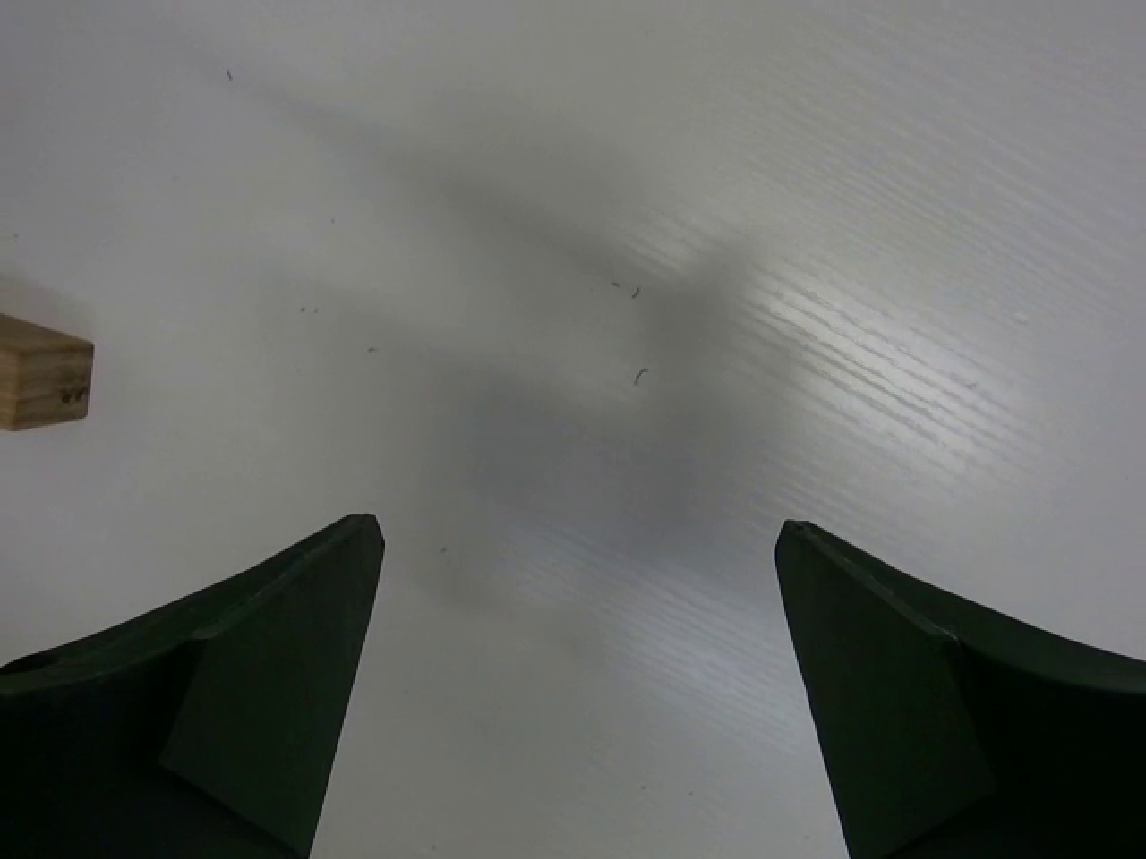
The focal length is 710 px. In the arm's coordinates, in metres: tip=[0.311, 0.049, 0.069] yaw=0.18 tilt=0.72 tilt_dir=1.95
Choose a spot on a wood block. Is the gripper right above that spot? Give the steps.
Wood block: pixel (45, 365)
Going straight down, the gripper lands at: (618, 464)
Error right in the image ≈ -0.195 m
Error up in the image ≈ 0.032 m
Image right, in the arm's axes = (cos(yaw), sin(yaw)) = (cos(0.18), sin(0.18)) = (0.984, 0.179)
Image up, in the arm's axes = (-sin(yaw), cos(yaw)) = (-0.179, 0.984)
Move = error right · image right + error up · image up = -0.195 · (0.984, 0.179) + 0.032 · (-0.179, 0.984) = (-0.198, -0.003) m
New position = tip + move = (0.311, 0.049) + (-0.198, -0.003) = (0.113, 0.046) m
Length of the move = √((-0.198)² + (-0.003)²) = 0.198 m
Lined up (within 0.02 m)? 0.198 ≥ 0.02, so no
